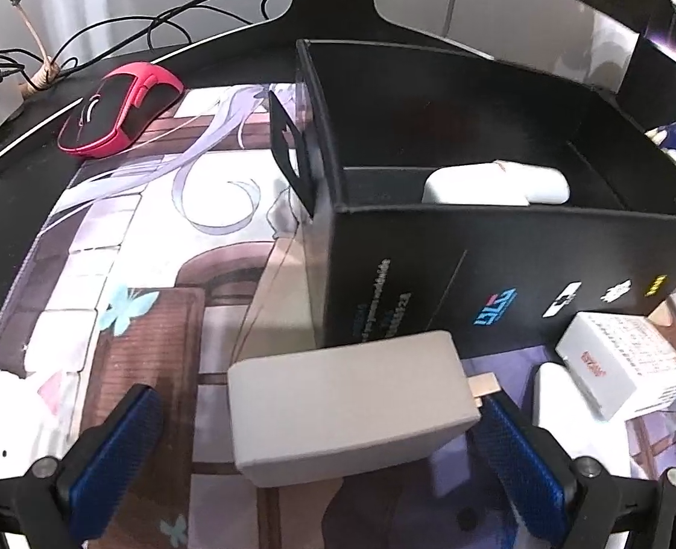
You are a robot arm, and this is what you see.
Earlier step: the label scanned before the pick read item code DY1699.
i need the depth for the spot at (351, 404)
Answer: 2.9 in
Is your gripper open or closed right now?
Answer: It's open
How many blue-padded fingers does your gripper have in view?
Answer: There are two blue-padded fingers in view.
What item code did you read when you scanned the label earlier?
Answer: DY1699
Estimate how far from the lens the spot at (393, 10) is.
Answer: 14.6 in
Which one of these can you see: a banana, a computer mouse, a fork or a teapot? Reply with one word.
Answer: Mouse
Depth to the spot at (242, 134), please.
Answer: 8.5 in
